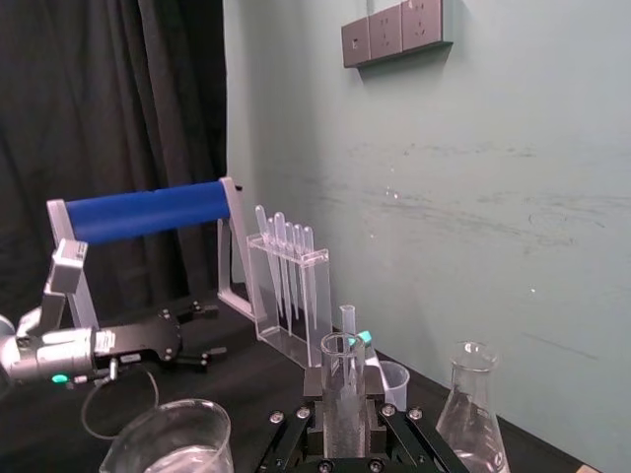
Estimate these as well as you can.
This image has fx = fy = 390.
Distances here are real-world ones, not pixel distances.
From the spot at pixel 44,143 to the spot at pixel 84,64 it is 25.3 cm.
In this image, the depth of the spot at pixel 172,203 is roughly 68.7 cm.
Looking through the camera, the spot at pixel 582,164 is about 58.8 cm away.
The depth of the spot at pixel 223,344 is 70.5 cm.
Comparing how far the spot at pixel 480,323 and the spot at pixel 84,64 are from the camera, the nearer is the spot at pixel 480,323.
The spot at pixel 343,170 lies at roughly 104.8 cm from the camera.
